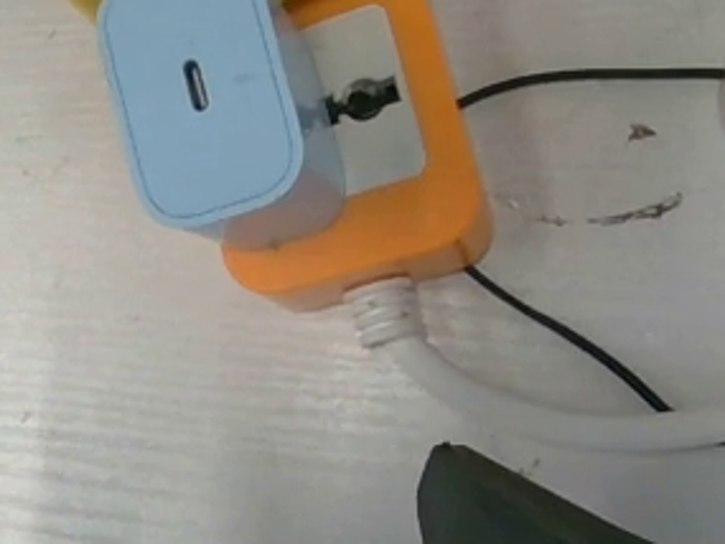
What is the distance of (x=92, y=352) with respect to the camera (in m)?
0.239

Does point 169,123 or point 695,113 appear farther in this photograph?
point 695,113

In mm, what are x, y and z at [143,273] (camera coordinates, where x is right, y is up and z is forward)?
(-49, 0, 241)

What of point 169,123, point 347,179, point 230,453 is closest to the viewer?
point 169,123

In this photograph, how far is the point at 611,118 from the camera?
23.8 centimetres

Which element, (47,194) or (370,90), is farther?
(47,194)

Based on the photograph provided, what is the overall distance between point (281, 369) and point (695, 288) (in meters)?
0.082

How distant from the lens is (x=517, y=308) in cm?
23.3

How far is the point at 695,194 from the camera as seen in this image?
234mm

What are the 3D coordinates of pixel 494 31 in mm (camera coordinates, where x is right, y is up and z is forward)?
(26, 49, 242)

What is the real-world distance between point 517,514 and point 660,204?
4.95 inches

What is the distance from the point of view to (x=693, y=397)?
0.752 ft

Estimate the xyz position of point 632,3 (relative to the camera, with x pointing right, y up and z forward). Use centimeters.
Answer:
(5.2, 5.3, 24.0)

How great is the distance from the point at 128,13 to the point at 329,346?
0.302 feet

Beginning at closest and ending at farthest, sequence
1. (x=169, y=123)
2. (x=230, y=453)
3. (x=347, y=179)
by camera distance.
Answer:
(x=169, y=123)
(x=347, y=179)
(x=230, y=453)

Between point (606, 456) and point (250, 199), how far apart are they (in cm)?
10.2

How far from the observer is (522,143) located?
0.238m

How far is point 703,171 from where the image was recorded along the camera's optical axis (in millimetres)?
234

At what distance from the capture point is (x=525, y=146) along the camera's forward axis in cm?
23.8

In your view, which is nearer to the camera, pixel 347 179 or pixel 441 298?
pixel 347 179

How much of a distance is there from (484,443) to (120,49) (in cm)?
11.2

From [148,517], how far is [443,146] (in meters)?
0.101

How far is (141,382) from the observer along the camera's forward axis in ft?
0.779
